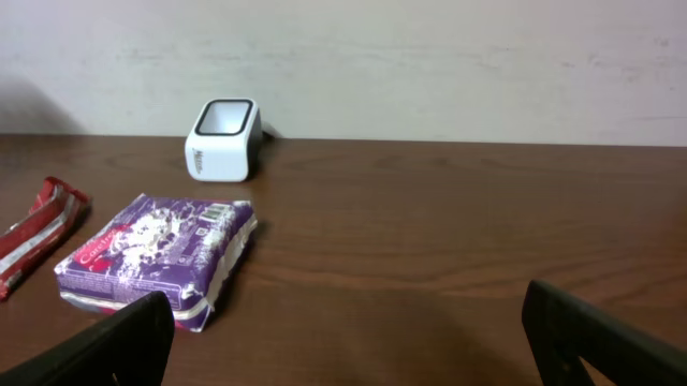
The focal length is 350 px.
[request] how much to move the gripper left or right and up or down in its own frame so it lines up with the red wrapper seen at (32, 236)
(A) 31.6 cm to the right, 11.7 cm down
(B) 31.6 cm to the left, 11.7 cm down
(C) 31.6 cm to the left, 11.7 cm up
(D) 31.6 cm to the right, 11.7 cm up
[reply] (B)
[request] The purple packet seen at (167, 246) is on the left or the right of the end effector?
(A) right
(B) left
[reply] (B)
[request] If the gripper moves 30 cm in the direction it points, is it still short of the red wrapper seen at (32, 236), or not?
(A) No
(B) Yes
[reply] (A)
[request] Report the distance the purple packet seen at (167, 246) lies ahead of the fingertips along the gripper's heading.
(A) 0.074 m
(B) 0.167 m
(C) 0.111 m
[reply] (B)
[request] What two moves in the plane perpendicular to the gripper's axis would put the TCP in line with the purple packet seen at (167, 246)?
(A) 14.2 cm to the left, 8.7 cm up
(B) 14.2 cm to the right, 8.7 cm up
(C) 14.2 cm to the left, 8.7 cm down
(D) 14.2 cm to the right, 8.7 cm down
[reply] (C)
